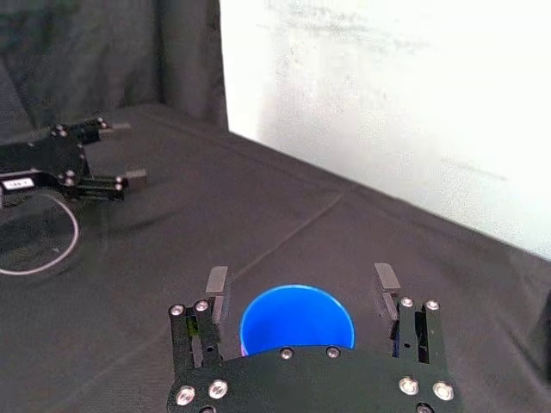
sensor-to-blue cup at <297, 321> distance:
22.3 cm
the spot at pixel <97, 322>-to-spot at pixel <272, 213> depth gap:
13.6 cm
line length the spot at pixel <294, 51> to the blue cup at <297, 321>:
73.4 cm
the spot at pixel <189, 296> camera depth:
32.5 cm
farthest of the spot at pixel <142, 38> and the spot at pixel <433, 388>:
the spot at pixel <142, 38>
nearest pick (the spot at pixel <294, 51>, the spot at pixel <241, 120>):
the spot at pixel <294, 51>
distance from the spot at pixel <272, 213> to the spot at pixel <189, 296>:
15.7 cm
